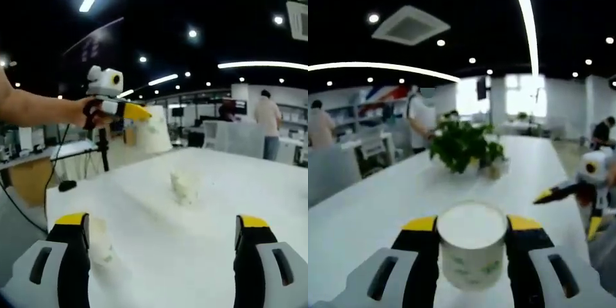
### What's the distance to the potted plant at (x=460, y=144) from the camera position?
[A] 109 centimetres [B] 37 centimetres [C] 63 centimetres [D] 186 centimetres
[C] 63 centimetres

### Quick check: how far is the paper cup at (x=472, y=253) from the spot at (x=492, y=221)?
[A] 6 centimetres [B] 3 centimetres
[B] 3 centimetres

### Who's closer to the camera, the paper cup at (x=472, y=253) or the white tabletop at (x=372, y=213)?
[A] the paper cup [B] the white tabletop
[A] the paper cup

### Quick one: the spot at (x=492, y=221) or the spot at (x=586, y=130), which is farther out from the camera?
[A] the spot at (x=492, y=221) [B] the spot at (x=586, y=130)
[B] the spot at (x=586, y=130)

